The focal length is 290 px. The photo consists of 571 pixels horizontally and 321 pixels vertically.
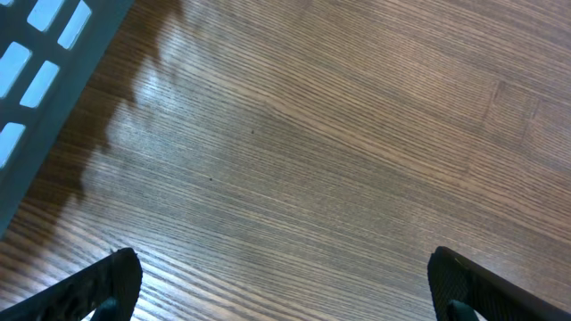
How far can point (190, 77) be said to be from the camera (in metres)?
0.21

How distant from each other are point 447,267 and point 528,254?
0.668 feet

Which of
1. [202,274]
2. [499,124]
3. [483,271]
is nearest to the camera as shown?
[483,271]

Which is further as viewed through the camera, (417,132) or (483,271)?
(417,132)

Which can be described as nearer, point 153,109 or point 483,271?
point 483,271

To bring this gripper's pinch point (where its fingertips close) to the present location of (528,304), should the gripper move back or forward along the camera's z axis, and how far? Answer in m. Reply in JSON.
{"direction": "back", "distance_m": 0.035}

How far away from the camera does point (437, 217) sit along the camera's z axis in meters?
0.22

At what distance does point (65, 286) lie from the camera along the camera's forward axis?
67mm

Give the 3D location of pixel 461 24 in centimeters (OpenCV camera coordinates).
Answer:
(14.2, -11.1, 23.1)

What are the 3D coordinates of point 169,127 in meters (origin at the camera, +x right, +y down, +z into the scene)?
(-0.084, -0.024, 0.207)

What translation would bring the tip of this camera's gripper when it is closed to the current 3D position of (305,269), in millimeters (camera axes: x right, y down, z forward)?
(15, 45, 114)

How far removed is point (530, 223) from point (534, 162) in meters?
0.05

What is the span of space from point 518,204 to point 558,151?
5.7 centimetres

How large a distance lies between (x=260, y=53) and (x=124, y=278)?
0.18 m

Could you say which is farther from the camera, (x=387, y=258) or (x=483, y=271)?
(x=387, y=258)

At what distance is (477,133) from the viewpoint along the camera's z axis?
22.7 cm

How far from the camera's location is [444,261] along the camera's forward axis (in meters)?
0.09

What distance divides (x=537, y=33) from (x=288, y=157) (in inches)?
9.10

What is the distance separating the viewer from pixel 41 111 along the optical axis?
0.16 m

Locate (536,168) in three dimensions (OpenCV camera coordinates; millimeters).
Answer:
(201, 6, 229)

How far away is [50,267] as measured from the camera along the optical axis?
19.4 cm

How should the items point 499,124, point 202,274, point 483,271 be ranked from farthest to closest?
point 499,124 > point 202,274 > point 483,271

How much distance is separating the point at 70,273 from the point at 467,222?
28.9cm

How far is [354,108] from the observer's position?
219 millimetres

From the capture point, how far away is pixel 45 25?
138mm

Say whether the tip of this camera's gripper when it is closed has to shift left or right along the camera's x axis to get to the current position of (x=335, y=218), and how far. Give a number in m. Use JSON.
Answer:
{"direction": "right", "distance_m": 0.037}

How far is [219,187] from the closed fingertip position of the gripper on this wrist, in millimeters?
122
